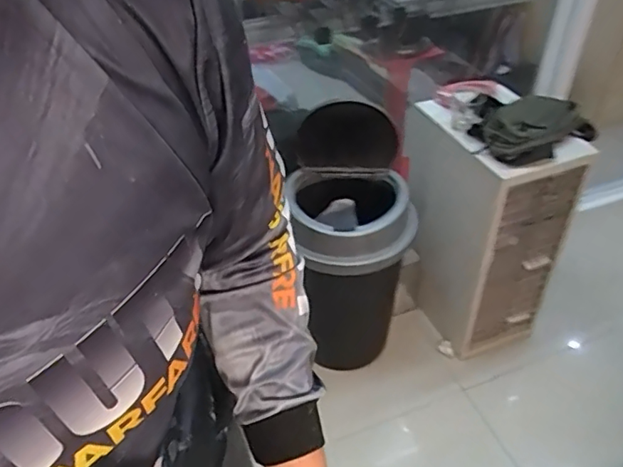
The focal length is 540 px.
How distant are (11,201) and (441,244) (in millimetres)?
1514

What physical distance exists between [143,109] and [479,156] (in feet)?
3.850

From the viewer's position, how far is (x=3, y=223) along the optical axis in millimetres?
194

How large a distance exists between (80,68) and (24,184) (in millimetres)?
47

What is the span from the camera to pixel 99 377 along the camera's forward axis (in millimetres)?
240

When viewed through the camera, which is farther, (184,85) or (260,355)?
(260,355)

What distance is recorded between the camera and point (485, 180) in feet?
4.211

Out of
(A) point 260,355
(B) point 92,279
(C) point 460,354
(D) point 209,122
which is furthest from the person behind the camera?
(C) point 460,354

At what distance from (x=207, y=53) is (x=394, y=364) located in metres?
1.697

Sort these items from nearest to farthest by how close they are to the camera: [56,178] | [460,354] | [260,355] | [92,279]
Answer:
[56,178], [92,279], [260,355], [460,354]

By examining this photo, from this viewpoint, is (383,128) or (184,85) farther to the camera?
(383,128)

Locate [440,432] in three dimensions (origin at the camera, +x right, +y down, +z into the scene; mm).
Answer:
(389, 601, 1642)

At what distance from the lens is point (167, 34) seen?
220 millimetres

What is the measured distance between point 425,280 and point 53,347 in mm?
1628

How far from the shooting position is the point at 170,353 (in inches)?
10.98

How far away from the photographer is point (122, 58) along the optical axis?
212mm

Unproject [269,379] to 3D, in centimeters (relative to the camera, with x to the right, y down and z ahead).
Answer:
(-3.5, 12.0, 44.8)

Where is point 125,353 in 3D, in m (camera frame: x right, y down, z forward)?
(-0.084, 0.055, 0.247)

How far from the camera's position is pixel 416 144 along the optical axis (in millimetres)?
1591

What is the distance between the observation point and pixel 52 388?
0.224 metres

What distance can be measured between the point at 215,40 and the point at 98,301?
0.405ft

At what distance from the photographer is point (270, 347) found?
1.476 ft

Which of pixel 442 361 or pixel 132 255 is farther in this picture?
pixel 442 361
